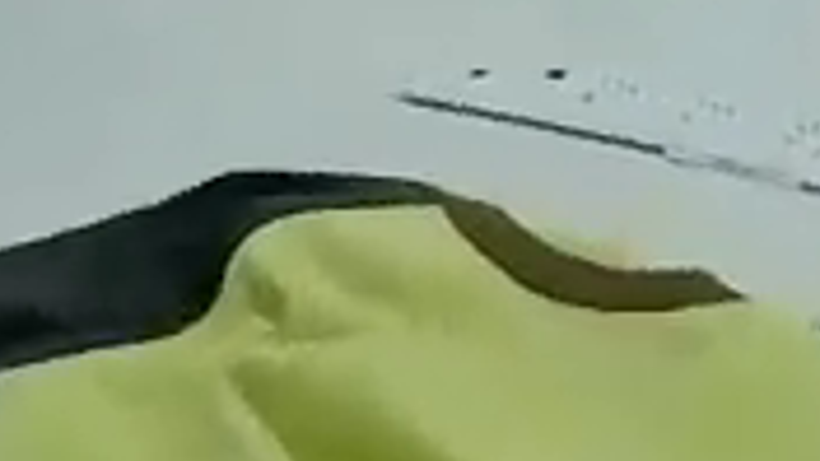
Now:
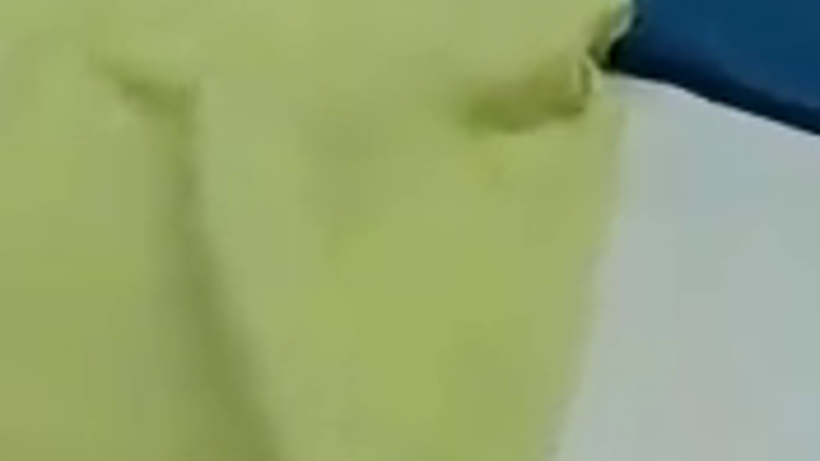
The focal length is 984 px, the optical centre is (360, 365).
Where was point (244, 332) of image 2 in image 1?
out of view
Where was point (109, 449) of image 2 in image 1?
out of view
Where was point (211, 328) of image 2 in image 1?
out of view
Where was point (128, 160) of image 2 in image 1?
out of view
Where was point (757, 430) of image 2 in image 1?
out of view
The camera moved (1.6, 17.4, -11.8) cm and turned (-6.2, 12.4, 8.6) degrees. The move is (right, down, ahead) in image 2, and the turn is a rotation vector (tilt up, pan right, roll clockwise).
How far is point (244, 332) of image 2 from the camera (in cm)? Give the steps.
Same point in image 1: out of view, so can't triangulate
Depth by eye ≈ 19.4 cm
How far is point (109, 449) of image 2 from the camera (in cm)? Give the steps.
Same point in image 1: out of view, so can't triangulate
Depth by eye ≈ 18.6 cm
